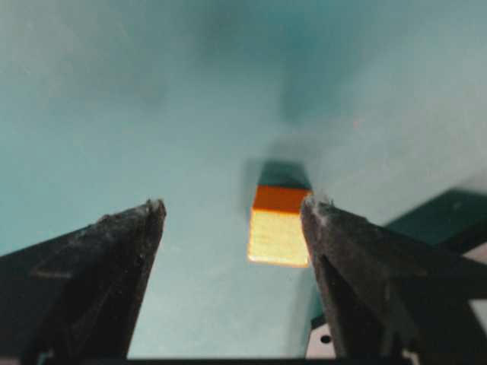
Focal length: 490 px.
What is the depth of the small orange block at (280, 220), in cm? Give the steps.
Physical size ≈ 3.1 cm
Endpoints: (277, 264), (283, 188)
Size in pixels = √((283 − 277)² + (264 − 188)²) = 76 px
Depth = focal length × physical size ÷ size in pixels = 490 × 3.1 ÷ 76 = 20.0 cm
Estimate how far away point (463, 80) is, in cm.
18.4
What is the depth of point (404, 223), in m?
0.21
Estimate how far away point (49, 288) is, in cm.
8.5
